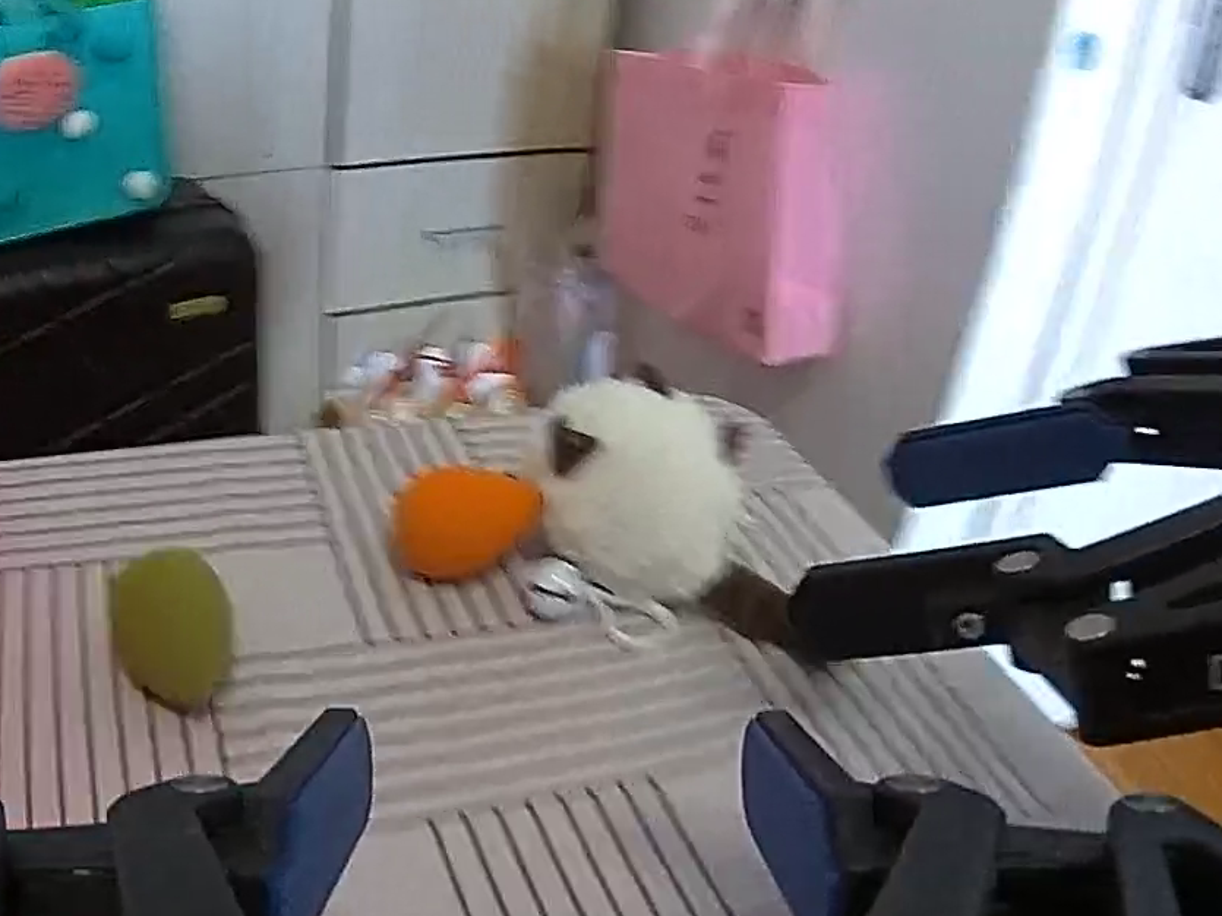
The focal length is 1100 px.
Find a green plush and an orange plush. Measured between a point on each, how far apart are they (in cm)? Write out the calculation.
Green plush: at (171, 628), depth ≈ 30.6 cm
Orange plush: at (464, 526), depth ≈ 36.9 cm
Difference across the image ≈ 8.7 cm
Depth difference = 36.9 − 30.6 = 6.3 cm
Distance = √(difference across the image² + depth difference²) = √(8.7² + 6.3²) = 10.7 cm
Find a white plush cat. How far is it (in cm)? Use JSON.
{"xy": [647, 508], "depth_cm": 36.3}
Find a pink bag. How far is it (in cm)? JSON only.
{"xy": [725, 208], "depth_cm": 96.3}
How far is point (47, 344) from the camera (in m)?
0.86
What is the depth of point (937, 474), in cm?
22.5
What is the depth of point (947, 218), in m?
0.81
